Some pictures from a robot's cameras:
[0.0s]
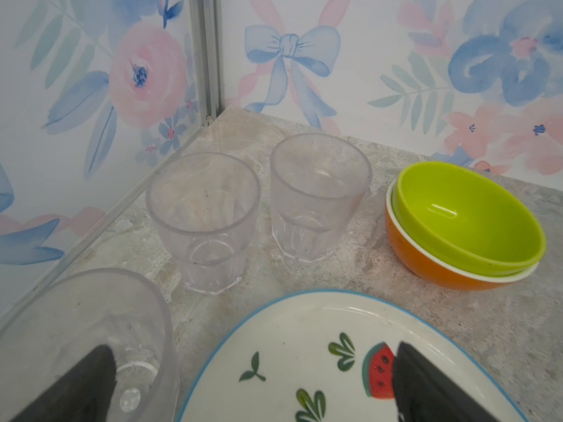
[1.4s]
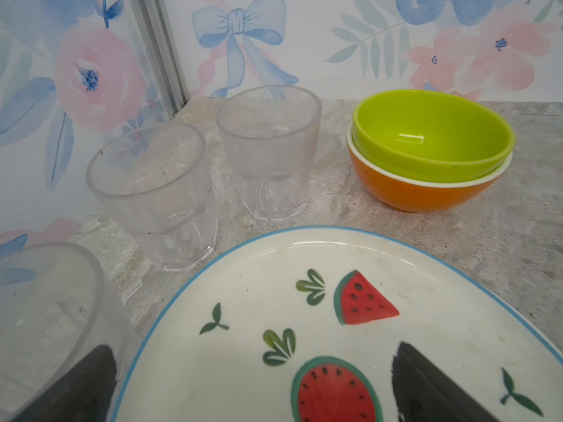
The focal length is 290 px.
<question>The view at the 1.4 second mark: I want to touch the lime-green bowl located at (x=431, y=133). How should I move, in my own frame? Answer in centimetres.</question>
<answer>right 16.7; up 1.8; forward 19.6</answer>
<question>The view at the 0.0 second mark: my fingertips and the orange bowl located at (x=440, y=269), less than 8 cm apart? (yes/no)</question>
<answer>No</answer>
